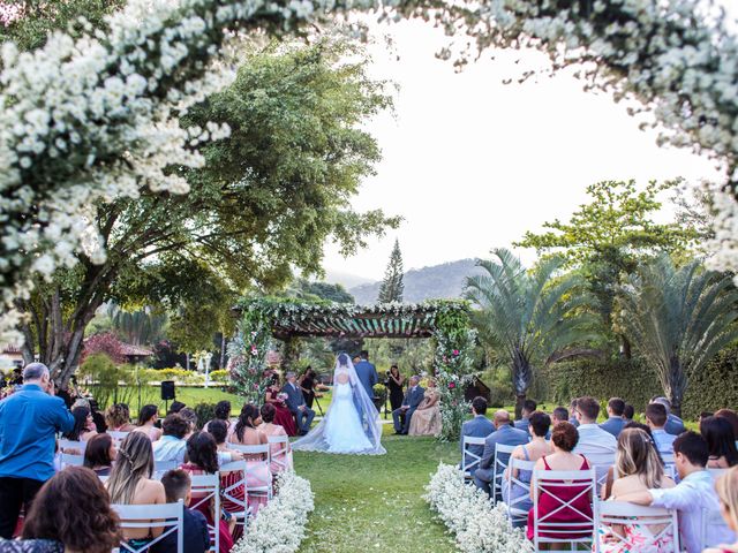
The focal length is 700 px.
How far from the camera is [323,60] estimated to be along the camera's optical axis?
15.9 meters

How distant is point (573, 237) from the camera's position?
2330 cm

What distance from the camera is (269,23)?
10.3 feet

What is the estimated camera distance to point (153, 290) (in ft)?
61.2

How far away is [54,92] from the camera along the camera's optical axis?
2.72 meters

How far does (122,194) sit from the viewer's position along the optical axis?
2959mm

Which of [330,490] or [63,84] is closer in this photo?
[63,84]

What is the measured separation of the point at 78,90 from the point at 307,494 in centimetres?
672

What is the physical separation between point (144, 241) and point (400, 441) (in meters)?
7.73

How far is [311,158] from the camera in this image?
15180 millimetres

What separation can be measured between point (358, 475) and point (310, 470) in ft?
3.06

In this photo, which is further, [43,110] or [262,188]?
[262,188]

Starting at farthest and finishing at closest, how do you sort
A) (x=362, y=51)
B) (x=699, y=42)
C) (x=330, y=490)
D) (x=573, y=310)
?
(x=573, y=310), (x=362, y=51), (x=330, y=490), (x=699, y=42)

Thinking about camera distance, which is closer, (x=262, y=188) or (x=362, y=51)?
(x=262, y=188)

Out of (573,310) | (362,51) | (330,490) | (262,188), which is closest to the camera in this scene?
(330,490)

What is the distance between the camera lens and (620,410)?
25.1 feet

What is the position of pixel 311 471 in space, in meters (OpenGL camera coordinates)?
(-0.96, -3.29, -11.70)

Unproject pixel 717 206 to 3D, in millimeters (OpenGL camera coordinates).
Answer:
(1400, 280, -2793)

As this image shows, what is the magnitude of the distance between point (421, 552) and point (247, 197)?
10714mm

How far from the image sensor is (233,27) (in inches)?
122

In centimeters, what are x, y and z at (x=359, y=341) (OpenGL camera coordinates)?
(-77, -510, -5444)

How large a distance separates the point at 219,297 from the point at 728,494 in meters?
17.3

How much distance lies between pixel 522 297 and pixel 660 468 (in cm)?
1265
